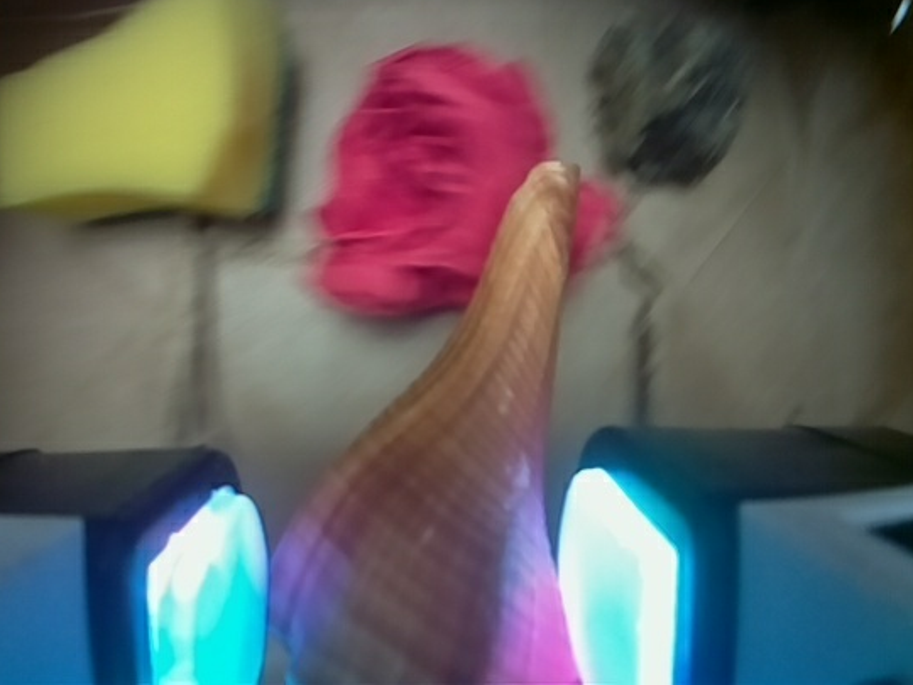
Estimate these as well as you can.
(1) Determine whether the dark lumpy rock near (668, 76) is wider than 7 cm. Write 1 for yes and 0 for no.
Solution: 0
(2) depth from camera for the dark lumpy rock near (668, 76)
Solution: 12.0 cm.
